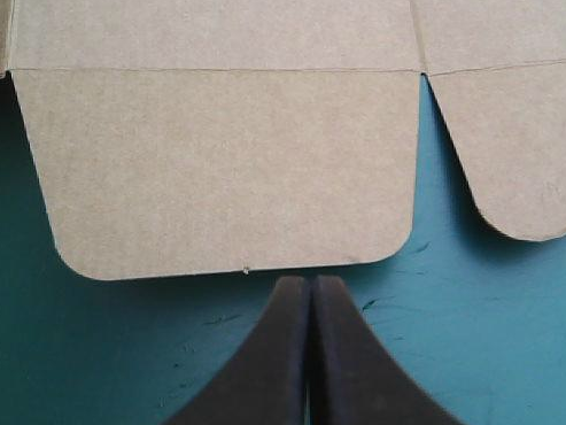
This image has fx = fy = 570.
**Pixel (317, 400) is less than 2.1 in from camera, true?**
No

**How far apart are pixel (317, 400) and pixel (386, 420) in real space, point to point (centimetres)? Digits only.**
3

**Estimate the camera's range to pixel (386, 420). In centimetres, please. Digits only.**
7

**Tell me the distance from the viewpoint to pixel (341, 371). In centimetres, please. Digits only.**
8

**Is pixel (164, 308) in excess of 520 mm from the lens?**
No

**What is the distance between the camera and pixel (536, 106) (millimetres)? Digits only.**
253

